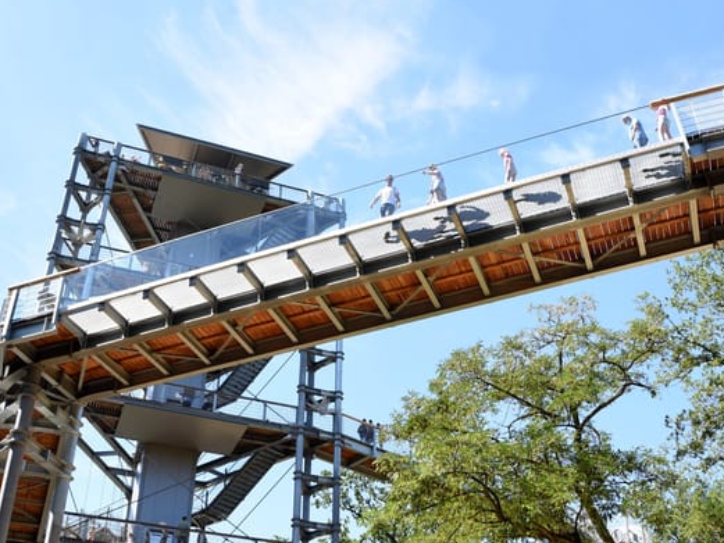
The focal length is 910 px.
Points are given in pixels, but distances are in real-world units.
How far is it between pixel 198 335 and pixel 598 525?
862 centimetres

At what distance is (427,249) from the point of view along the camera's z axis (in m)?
15.5

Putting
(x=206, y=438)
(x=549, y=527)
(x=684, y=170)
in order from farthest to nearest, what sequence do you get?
(x=206, y=438), (x=549, y=527), (x=684, y=170)

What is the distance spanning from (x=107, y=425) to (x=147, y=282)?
12096 mm

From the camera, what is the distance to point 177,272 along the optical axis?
55.8 feet

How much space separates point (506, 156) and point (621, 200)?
210 cm

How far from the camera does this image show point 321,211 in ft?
54.8

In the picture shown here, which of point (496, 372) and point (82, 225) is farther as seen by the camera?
point (82, 225)

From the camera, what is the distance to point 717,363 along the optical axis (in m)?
21.0

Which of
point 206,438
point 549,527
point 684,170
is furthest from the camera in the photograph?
point 206,438

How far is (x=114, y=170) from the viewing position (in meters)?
29.2

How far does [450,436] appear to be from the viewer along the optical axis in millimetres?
16849

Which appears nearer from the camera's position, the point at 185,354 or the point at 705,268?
the point at 185,354

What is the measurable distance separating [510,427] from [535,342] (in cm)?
216

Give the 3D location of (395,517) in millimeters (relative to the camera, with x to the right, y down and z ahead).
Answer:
(673, 4965, 17974)

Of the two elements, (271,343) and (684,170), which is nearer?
(684,170)

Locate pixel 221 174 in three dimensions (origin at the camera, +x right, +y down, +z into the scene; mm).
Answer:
(-4624, -3185, 30555)

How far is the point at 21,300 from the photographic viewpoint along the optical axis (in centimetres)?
1812

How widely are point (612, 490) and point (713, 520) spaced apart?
15.5 ft

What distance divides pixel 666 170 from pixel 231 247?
7.71m

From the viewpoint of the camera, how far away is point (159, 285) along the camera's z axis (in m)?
16.7

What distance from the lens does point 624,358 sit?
65.0 feet

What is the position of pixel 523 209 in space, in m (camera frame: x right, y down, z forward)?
(2.68, -1.03, 15.08)
